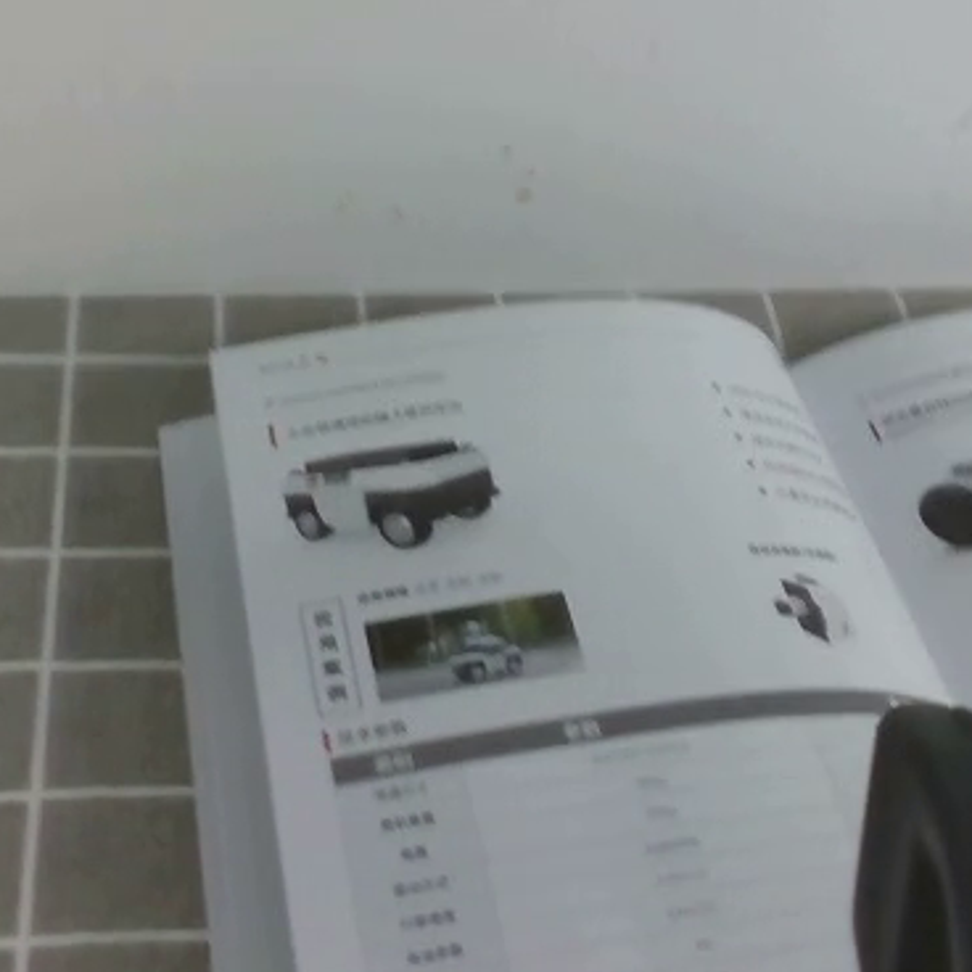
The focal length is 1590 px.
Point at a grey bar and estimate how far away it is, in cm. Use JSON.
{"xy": [656, 717], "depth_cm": 43.3}
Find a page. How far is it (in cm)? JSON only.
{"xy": [585, 643], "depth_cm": 44.9}
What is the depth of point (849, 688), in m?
0.45
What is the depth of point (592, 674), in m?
0.44
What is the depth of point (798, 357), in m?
0.57
